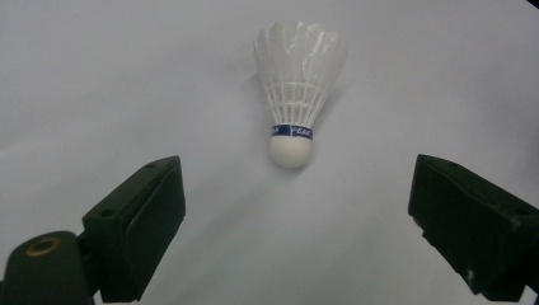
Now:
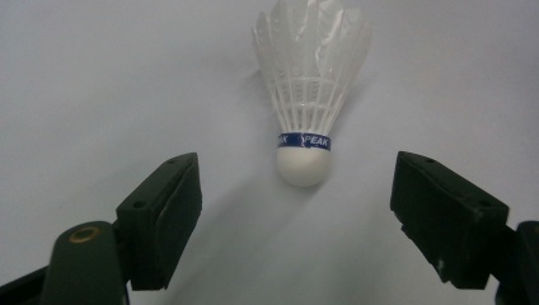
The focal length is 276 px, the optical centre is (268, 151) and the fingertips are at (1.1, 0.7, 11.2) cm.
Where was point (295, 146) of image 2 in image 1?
[285, 135]
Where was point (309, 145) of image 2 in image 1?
[296, 134]
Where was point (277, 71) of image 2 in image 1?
[272, 76]
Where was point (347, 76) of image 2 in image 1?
[326, 83]
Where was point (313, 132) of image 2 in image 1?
[299, 125]
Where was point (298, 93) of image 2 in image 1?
[288, 94]
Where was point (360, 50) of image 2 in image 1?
[337, 62]
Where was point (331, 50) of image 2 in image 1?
[314, 62]
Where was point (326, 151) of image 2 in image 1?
[308, 140]
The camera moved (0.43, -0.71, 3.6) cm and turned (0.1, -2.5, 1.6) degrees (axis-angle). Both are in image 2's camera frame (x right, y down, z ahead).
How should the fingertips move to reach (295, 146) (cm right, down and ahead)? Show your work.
Match in image 1: (285, 135)
Lens distortion: small
Without the rotation = (285, 135) rotated by (-0.1, 2.5, -1.6) degrees = (297, 135)
Shift in y = 135 - 146 = -11 px
Pixels from centre = 135 - 151 = -16 px
Depth = (focal length * move down - pixels from centre * move ahead) / shift = (276 * (-0.71) - (-16) * 3.6) / (-11) = (-195.96 - (-57.6)) / (-11) = -138.36 / (-11) = 12.6 cm
Right of the camera = (x - centre x) * depth / focal length = (295 - 268) * 12.6 / 276 = 1.2 cm
Down from the camera = (y - centre y) * depth / focal length = (146 - 151) * 12.6 / 276 = -0.2 cm
Offset = (right, down, depth) - fingertips = (1.2, -0.2, 12.6) - (1.1, 0.7, 11.2) = (0.1, -0.9, 1.4) cm
Is that point where the fingertips would close? maybe
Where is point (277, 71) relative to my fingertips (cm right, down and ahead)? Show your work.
Match in image 1: (272, 76)
Lens distortion: small
Without the rotation = (272, 76) rotated by (-0.1, 2.5, -1.6) degrees = (282, 76)
Shift in x = 282 - 277 = 5 px, too small to triangulate
Depth by eye ≈ 12.7 cm
Right of the camera = (x - centre x) * depth / focal length = (277 - 268) * 12.7 / 276 = 0.4 cm
Down from the camera = (y - centre y) * depth / focal length = (71 - 151) * 12.7 / 276 = -3.7 cm
Offset = (right, down, depth) - fingertips = (0.4, -3.7, 12.7) - (1.1, 0.7, 11.2) = (-0.7, -4.4, 1.5) cm
Is that point where the fingertips would close? no
